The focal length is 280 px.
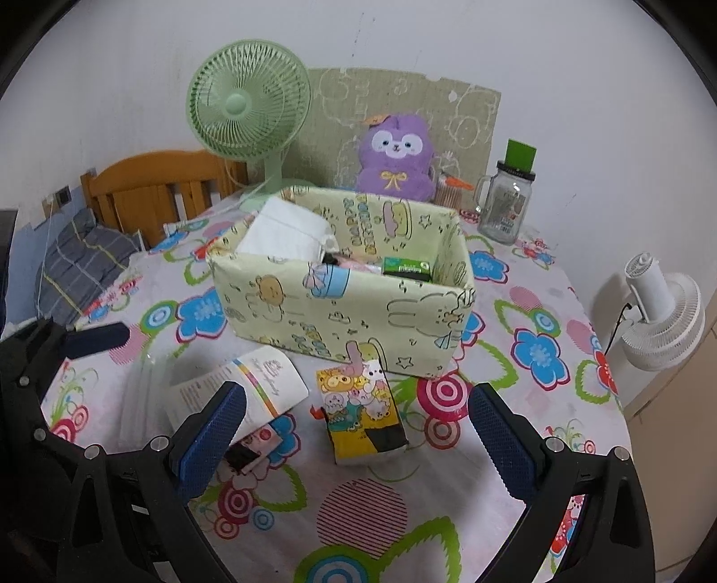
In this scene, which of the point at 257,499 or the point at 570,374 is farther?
the point at 570,374

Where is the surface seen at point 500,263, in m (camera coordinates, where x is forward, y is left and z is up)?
(0.390, -0.227, 0.069)

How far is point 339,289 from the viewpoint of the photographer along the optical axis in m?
0.174

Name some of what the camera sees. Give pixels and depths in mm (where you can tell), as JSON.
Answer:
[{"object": "tissue pack", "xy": [362, 415], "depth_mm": 179}, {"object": "glass jar", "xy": [506, 206]}, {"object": "box", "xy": [339, 309], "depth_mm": 187}, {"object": "green fan", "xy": [248, 105], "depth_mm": 305}, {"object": "purple plush", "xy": [395, 158], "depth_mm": 427}, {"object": "green packet", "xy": [405, 267], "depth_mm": 291}]

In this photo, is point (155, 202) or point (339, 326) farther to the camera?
point (155, 202)

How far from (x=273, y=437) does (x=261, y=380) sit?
0.146 ft

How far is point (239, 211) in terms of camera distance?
48.4 cm

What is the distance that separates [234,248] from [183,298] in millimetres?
144

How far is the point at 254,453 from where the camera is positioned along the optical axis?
169mm

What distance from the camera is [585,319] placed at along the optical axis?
0.993 ft

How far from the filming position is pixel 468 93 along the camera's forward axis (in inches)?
15.41

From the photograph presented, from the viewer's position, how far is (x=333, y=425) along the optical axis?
174 mm

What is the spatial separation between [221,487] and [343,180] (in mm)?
609

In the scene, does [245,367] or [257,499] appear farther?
[245,367]

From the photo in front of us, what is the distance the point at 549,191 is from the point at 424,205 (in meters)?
0.431

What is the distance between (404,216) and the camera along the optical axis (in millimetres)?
286

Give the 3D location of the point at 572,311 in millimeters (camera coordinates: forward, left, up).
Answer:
(313, -317, -7)

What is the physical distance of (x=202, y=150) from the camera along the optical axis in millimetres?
553
